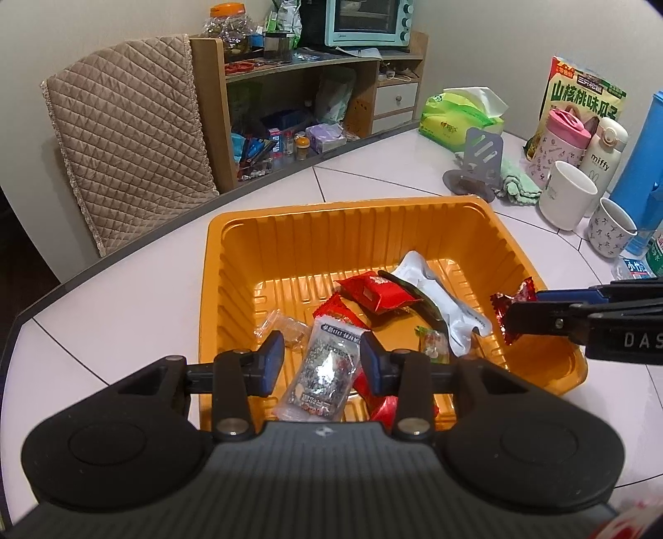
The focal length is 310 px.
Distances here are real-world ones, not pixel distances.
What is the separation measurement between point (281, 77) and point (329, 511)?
137.5 cm

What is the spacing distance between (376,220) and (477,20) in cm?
113.7

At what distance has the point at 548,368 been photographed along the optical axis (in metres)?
0.19

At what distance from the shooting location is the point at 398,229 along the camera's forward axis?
293 mm

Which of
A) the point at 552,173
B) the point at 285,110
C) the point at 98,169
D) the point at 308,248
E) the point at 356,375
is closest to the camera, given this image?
the point at 356,375

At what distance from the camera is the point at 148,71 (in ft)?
2.03

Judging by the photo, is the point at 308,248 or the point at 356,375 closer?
the point at 356,375

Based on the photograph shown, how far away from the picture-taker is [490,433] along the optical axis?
51 millimetres

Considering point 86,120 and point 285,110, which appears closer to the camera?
point 86,120

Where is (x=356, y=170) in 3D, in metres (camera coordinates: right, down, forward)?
(0.048, -0.136, 0.444)

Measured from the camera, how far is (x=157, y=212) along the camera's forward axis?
2.871ft

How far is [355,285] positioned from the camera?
0.27 m

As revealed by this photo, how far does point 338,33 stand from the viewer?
838 mm

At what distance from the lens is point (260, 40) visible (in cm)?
81.2

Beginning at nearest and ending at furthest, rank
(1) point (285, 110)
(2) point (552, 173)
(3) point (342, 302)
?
(3) point (342, 302) < (2) point (552, 173) < (1) point (285, 110)

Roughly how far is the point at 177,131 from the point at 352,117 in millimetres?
683

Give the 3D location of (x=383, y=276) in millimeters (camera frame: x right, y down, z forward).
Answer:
(53, 13, 273)

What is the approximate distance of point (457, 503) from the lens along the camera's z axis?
3.6 cm

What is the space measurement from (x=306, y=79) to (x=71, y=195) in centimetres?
107.2

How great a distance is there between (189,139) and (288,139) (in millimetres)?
347

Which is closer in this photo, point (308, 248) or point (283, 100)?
point (308, 248)

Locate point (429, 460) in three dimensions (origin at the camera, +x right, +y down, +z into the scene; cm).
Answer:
(2.0, 3.8, 4.8)

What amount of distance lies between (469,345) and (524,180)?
14.16 inches
